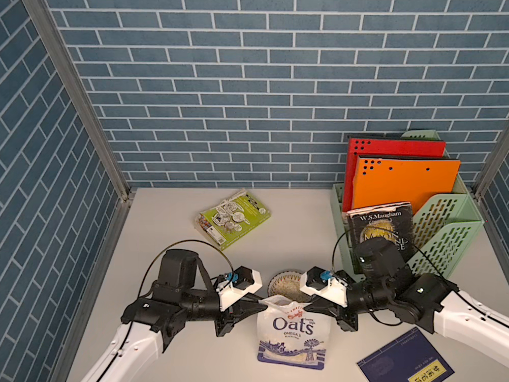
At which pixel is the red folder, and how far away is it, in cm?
(357, 148), 93.6 cm
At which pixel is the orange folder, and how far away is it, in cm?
(377, 181), 90.4 cm
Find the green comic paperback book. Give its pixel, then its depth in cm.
(223, 223), 110.6 cm
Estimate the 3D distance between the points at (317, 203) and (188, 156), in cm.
43.1
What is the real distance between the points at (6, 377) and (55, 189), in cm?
41.8
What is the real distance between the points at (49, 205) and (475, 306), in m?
0.906
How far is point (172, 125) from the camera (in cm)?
108.1
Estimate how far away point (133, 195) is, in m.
1.233
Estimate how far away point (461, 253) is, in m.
0.881
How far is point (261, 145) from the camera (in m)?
1.127
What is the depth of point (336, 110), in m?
1.037
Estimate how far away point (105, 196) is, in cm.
117.1
